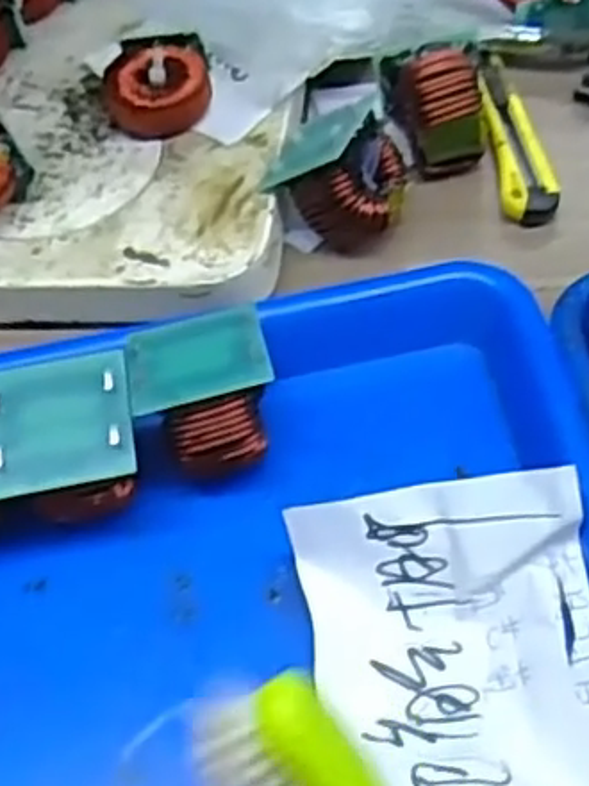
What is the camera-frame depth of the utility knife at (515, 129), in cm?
46.3
